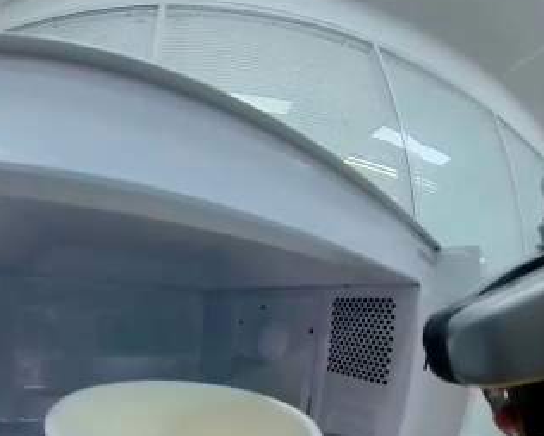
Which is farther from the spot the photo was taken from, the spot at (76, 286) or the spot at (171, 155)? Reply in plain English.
Measured from the camera, the farther of the spot at (76, 286) and the spot at (171, 155) is the spot at (76, 286).

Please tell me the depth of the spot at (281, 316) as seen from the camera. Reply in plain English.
The estimated depth of the spot at (281, 316) from the camera is 23.4 cm.

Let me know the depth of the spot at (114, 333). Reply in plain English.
Looking through the camera, the spot at (114, 333) is about 24.3 cm away.

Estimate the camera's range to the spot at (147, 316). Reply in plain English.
Looking through the camera, the spot at (147, 316) is about 27.3 cm away.

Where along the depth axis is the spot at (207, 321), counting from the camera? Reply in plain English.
From where the picture was taken, the spot at (207, 321) is about 31.2 cm away.

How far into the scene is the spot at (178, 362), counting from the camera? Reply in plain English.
The camera is separated from the spot at (178, 362) by 28.2 cm.

